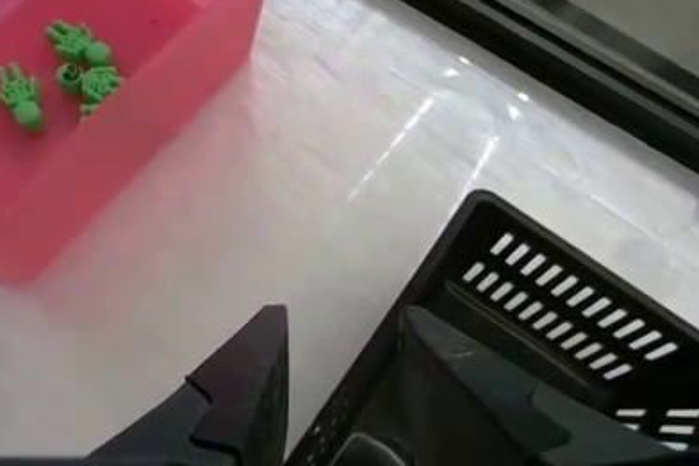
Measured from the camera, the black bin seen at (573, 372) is 24.0 centimeters away.
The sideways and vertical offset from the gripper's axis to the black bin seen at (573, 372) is 10.2 centimeters to the right and 8.0 centimeters down.
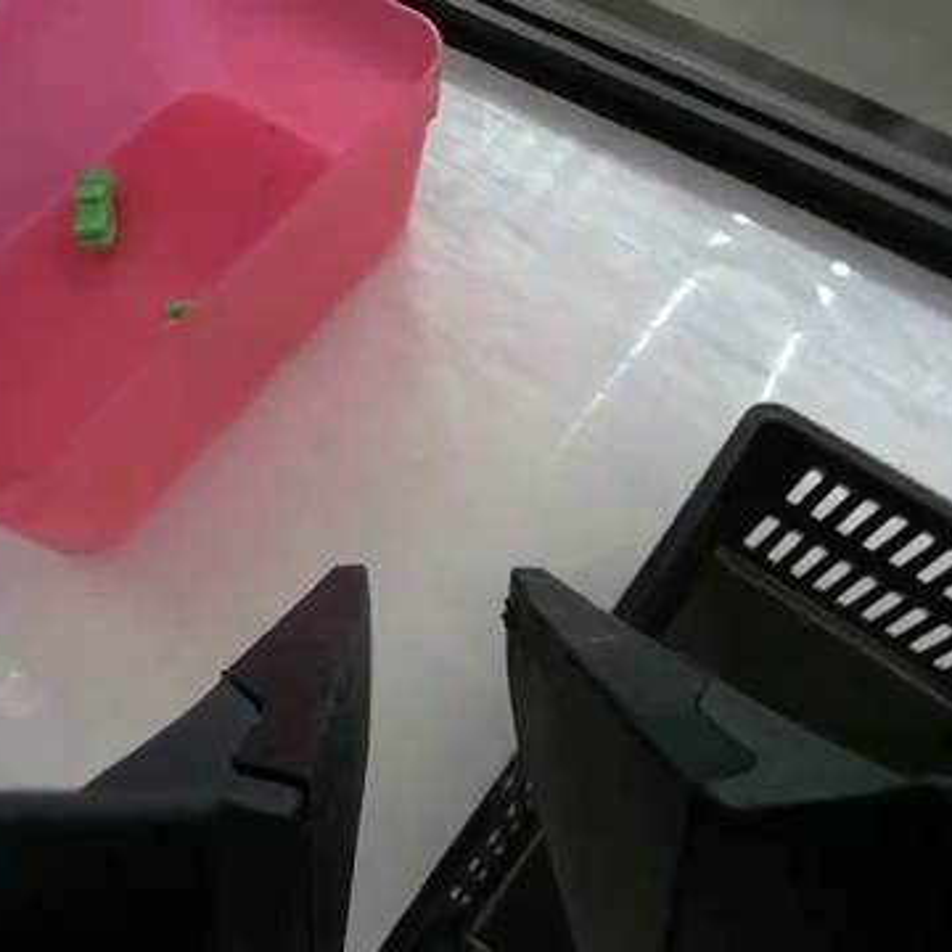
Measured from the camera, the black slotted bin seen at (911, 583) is 20.9 centimeters away.
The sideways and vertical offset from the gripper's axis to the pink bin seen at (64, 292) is 11.6 centimeters to the left and 1.0 centimeters up.
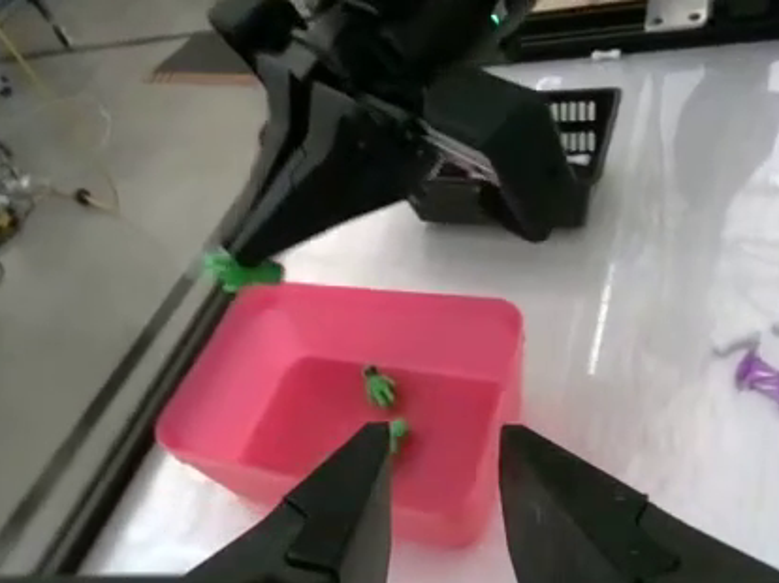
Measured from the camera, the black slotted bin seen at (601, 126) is 45.3 centimeters away.
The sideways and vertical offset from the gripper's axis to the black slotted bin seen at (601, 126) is 14.5 centimeters to the right and 5.3 centimeters up.
